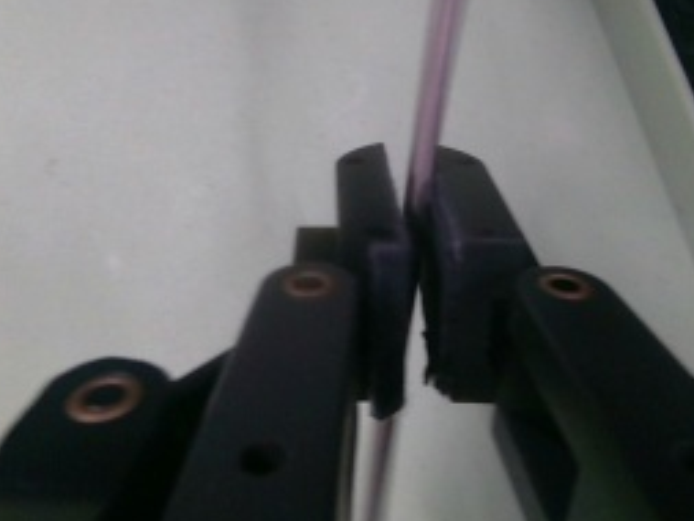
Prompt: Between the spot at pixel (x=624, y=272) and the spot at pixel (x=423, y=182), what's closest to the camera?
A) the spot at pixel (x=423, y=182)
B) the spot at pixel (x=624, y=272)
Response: A

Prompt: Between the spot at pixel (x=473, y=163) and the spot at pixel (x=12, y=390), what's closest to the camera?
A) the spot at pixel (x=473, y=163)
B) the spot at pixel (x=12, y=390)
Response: A

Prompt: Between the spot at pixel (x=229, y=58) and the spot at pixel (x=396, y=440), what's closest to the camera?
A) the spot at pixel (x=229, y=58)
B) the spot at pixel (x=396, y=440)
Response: B

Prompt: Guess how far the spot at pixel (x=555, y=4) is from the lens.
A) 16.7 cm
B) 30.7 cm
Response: A

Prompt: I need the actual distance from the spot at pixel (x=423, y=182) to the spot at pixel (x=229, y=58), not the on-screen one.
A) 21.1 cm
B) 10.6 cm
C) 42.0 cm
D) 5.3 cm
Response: B

